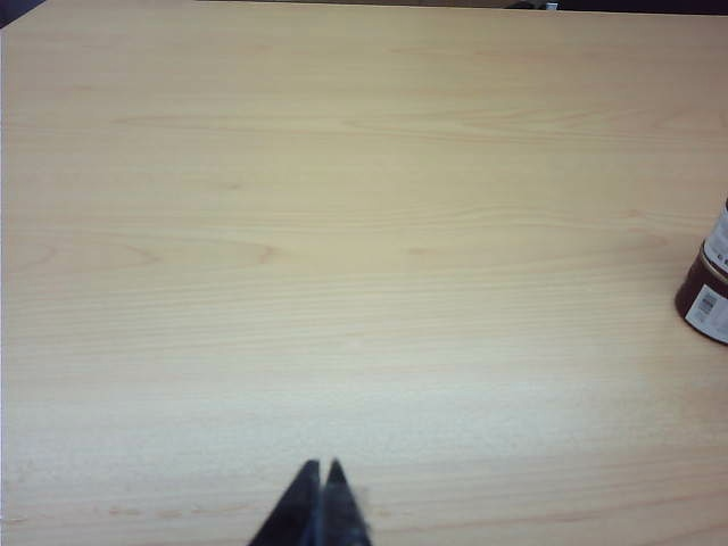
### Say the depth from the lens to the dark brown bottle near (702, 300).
27.4 centimetres

